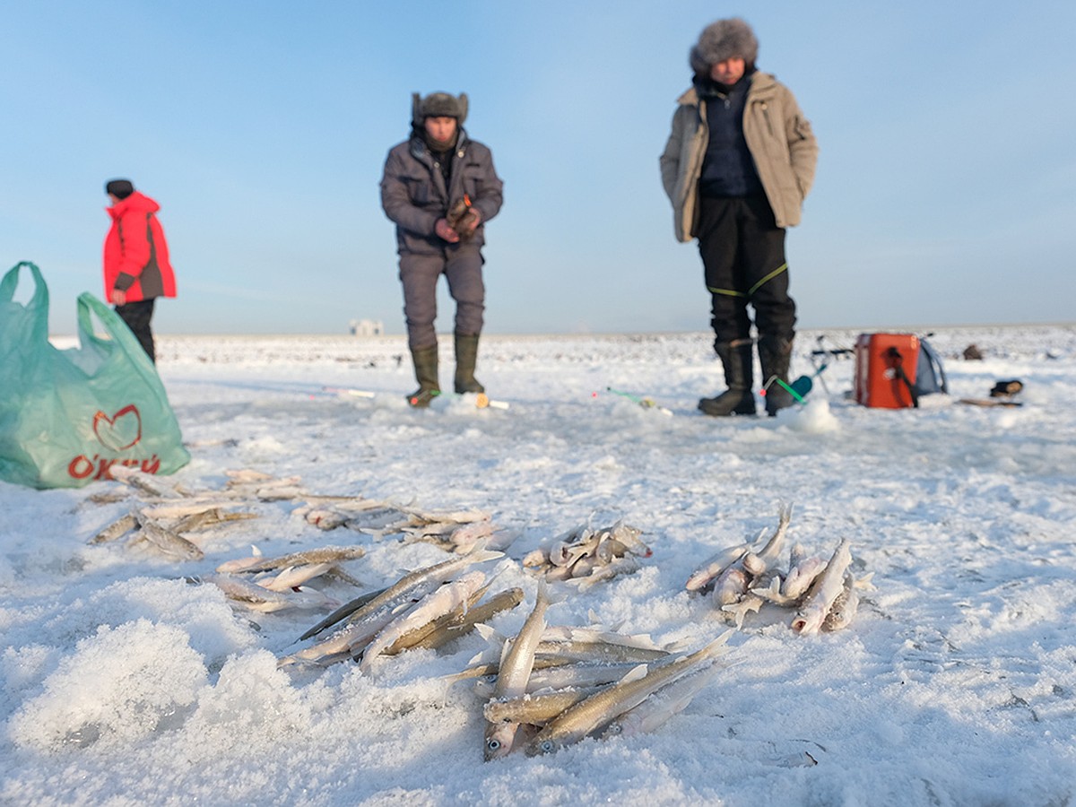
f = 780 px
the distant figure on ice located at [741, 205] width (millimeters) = 580
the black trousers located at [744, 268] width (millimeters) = 366
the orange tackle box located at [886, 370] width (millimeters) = 293
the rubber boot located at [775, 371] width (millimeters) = 118
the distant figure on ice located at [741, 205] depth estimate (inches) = 137.6
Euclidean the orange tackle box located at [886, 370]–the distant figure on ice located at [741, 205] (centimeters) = 113.7
